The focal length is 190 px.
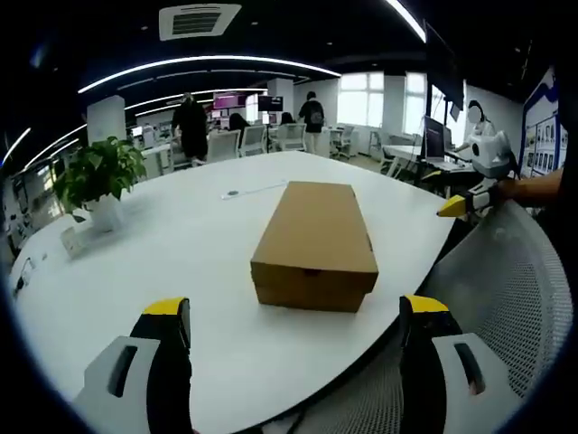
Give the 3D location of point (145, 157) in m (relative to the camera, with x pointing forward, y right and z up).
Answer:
(2.196, -2.341, 0.894)

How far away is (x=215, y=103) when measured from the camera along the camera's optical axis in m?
2.814

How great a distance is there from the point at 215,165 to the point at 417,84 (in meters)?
5.329

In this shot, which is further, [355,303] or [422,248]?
[422,248]

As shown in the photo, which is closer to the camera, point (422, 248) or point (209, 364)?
point (209, 364)

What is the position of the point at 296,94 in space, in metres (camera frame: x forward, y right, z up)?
(6.396, 0.029, 4.703)

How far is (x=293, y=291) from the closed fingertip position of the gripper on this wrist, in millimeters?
124

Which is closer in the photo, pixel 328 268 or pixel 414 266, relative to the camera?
pixel 328 268

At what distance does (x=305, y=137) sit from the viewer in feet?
12.035

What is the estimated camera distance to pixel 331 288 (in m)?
0.226

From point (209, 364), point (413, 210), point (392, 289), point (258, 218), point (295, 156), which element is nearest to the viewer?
point (209, 364)

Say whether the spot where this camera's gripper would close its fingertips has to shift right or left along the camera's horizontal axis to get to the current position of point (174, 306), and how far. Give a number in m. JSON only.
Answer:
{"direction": "left", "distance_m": 0.062}

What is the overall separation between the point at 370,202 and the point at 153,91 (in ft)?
22.585

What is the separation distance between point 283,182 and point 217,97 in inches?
125.18

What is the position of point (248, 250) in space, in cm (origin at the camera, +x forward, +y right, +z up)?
(37.8, -9.6, -7.3)

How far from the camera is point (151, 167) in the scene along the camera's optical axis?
91.48 inches

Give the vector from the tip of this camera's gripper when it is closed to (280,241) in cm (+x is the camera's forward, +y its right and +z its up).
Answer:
(13.4, -1.9, 1.4)

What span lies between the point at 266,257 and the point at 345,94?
6.291 m

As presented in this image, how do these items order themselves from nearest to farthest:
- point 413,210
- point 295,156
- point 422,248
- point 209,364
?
point 209,364 → point 422,248 → point 413,210 → point 295,156

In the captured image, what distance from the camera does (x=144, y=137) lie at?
3.738 m

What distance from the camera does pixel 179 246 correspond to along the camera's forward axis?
378mm

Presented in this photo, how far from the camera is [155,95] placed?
3.997 meters

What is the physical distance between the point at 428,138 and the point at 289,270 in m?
1.005

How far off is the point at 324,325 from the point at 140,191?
0.987 m

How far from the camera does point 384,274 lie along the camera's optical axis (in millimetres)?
316

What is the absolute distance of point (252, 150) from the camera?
282.5 cm

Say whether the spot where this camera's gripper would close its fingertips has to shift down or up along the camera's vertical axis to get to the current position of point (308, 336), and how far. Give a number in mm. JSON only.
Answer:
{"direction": "down", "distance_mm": 113}
